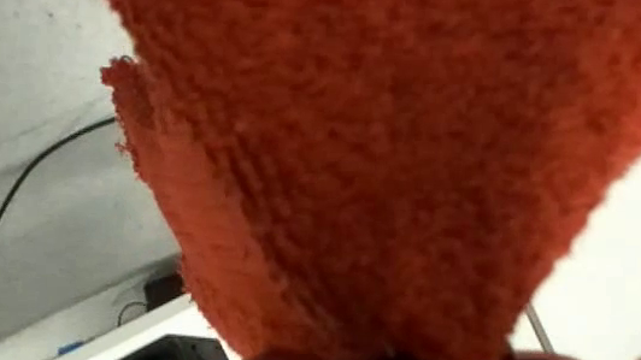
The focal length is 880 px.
> Could you work out the distance between point (483,353) and point (10,219), in feet?
4.7
> Between point (510,190) and point (118,217), which is nearer the lens?
point (510,190)
> Which would the camera see as farther away: point (518,193) or point (629,232)?
point (629,232)
> I'd like to know how much farther point (109,223) is than point (483,353) from where the camera is. Report lengths in feet.
4.6
> depth from camera for point (10,219)
Report lengths in feet.
4.8
> Work out how far point (118,217) is from point (518,193). Report lengths in feet.
4.8
